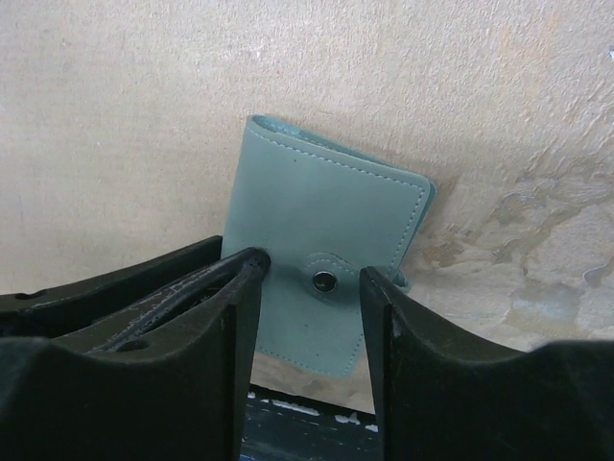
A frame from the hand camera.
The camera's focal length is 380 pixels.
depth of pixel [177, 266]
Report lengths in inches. 6.5in
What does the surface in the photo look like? Pale, speckled and slightly worn
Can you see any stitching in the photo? Yes, along the edges
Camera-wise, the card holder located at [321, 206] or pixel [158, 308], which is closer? pixel [158, 308]
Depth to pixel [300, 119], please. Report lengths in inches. 5.9in
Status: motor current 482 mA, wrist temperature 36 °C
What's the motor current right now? 482 mA
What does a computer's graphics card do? It produces the images that are shown on the screen.
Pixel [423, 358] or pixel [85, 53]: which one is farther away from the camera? pixel [85, 53]
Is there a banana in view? No, I don't see a banana anywhere.
